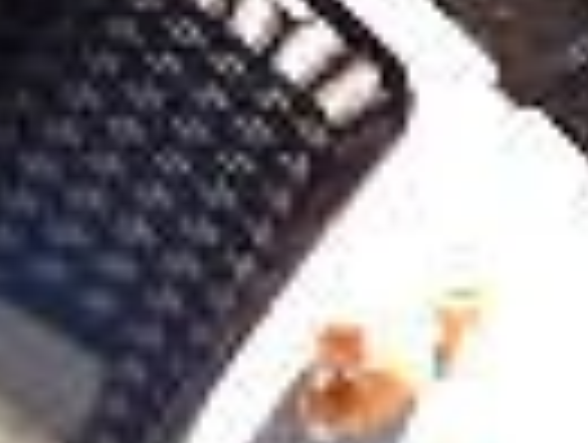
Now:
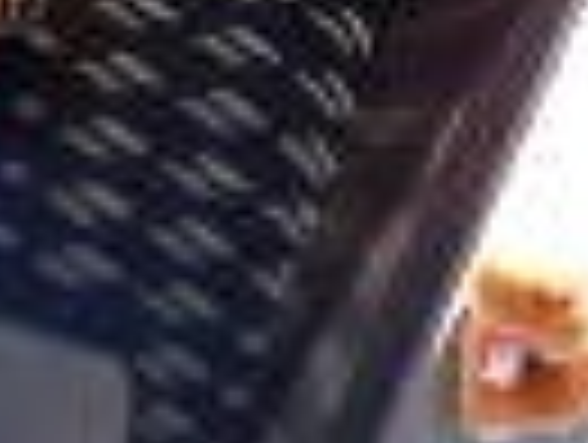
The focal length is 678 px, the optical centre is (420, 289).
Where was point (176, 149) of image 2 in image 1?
[171, 245]
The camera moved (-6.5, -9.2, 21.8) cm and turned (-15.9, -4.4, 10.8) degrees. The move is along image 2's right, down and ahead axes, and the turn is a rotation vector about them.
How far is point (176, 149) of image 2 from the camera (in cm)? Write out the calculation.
Match in image 1: (171, 245)
Lens distortion: too large to triangulate
Depth by eye ≈ 25.5 cm
